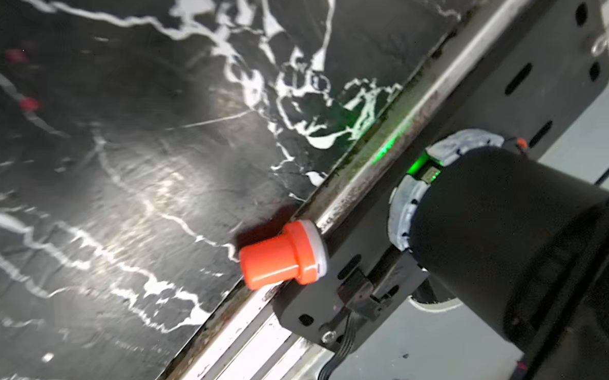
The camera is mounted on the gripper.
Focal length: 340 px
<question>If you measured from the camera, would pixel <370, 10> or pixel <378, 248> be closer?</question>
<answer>pixel <370, 10></answer>
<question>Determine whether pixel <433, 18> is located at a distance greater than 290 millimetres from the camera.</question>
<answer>no</answer>
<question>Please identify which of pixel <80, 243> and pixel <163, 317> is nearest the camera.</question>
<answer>pixel <80, 243></answer>
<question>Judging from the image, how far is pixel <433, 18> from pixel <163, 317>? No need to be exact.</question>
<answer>164 millimetres</answer>
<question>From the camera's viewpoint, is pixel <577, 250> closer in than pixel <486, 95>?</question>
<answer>yes</answer>
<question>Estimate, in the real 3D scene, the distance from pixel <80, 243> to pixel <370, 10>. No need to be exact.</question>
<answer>134 millimetres</answer>
